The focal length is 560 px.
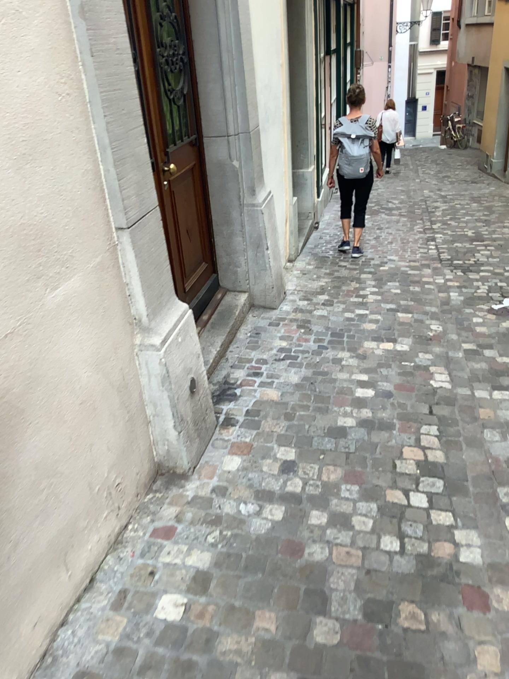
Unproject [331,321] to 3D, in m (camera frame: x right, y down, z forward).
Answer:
(0.56, -0.08, 4.00)

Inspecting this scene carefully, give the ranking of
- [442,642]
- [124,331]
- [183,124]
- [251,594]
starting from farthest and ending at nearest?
1. [183,124]
2. [124,331]
3. [251,594]
4. [442,642]

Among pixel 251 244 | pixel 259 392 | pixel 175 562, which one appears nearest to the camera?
pixel 175 562

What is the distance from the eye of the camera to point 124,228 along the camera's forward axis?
6.66ft

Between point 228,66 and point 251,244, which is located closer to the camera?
point 228,66

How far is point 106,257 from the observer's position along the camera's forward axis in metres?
1.98

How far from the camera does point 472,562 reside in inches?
76.3

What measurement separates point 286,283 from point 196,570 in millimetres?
3108

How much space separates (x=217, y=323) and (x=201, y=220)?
0.71 metres

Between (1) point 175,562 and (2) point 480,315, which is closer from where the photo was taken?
(1) point 175,562

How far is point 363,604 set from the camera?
5.87ft

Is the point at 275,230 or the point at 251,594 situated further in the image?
the point at 275,230

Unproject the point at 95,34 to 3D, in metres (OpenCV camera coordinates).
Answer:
(-0.50, -0.94, 1.78)

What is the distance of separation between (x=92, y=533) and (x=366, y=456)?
48.2 inches

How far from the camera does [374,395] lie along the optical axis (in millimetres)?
3029

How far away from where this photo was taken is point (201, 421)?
2.54m

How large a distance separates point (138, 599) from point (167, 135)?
8.41 ft

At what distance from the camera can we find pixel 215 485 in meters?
2.37

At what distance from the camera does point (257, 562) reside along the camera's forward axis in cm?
196

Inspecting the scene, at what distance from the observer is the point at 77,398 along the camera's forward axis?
5.85ft

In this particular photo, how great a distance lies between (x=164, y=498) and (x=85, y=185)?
4.16ft

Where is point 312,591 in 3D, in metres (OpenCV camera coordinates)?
(0.20, 0.85, 1.84)

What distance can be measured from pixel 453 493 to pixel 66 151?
1909mm
